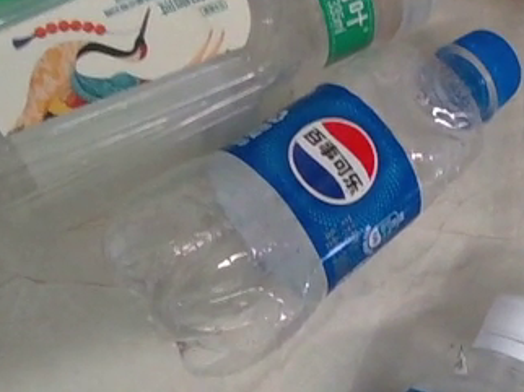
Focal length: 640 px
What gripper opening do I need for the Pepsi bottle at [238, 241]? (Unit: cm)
5.1
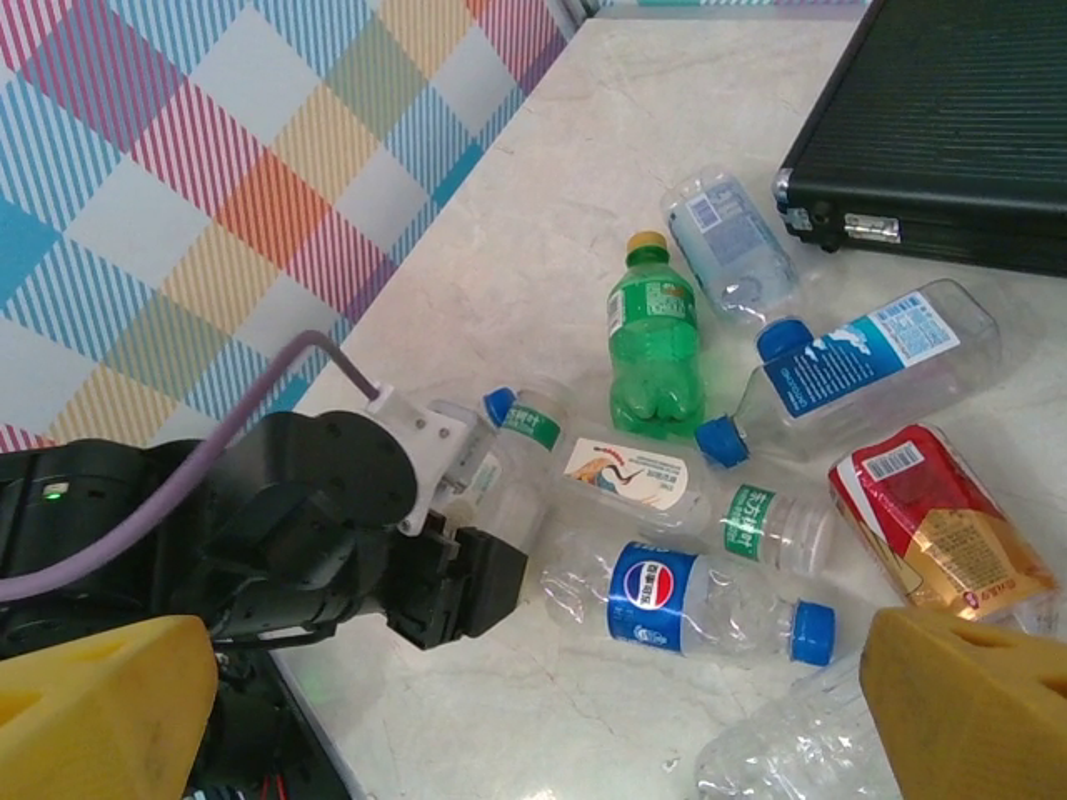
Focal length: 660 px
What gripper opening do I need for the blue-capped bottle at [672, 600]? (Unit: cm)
5.0
